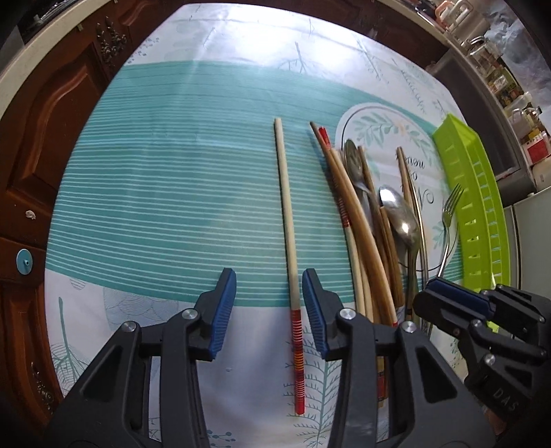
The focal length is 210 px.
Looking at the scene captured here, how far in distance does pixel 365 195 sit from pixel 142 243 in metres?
0.175

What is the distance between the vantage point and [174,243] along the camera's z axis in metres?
0.129

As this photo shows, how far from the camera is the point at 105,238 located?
11.8 cm

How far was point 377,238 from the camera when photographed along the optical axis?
6.12 inches

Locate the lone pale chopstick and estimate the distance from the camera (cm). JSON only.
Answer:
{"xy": [288, 221], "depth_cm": 14.5}

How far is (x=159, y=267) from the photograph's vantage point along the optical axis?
122 mm

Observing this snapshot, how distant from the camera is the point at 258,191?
0.490ft

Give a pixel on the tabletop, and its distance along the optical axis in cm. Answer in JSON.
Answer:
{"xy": [172, 193], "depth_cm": 13.7}

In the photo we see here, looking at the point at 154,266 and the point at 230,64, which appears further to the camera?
the point at 230,64

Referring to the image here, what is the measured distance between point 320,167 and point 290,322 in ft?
0.391

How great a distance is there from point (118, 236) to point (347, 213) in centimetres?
16.9

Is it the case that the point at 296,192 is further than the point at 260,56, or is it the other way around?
the point at 260,56

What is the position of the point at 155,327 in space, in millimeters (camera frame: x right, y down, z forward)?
(-48, 47, 71)

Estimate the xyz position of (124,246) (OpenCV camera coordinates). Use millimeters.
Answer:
(-100, 21, 120)

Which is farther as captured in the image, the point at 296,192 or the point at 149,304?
the point at 296,192

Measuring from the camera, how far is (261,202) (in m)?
0.147

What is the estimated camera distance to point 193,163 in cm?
14.5

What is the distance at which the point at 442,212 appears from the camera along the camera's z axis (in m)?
0.187

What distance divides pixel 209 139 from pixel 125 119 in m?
0.089
